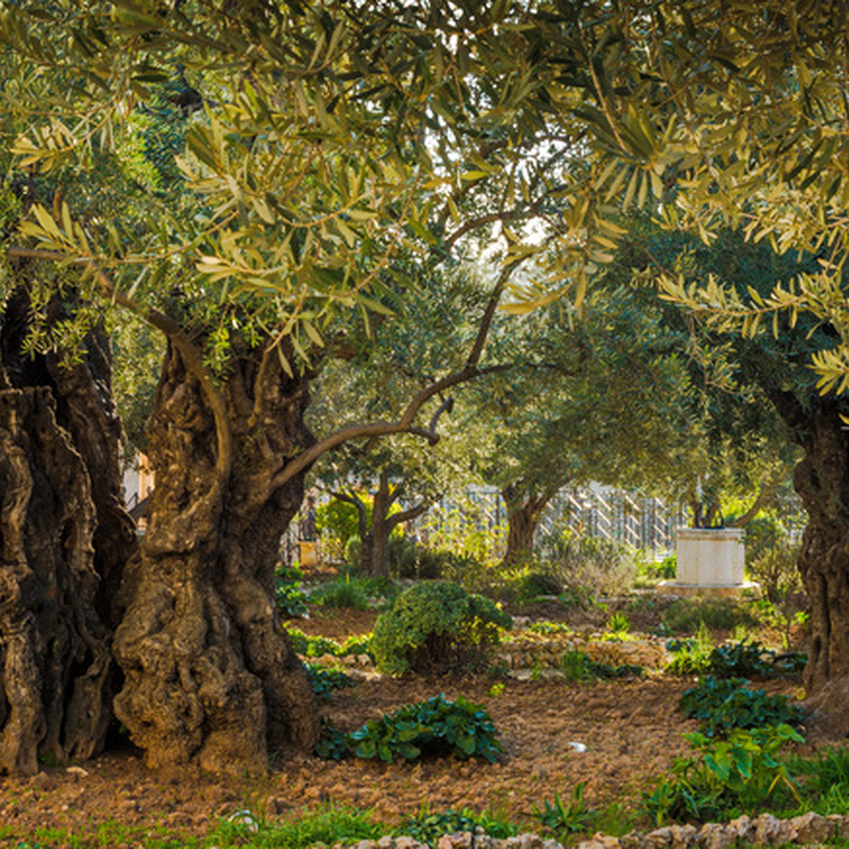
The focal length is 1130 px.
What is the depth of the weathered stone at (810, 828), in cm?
542.2
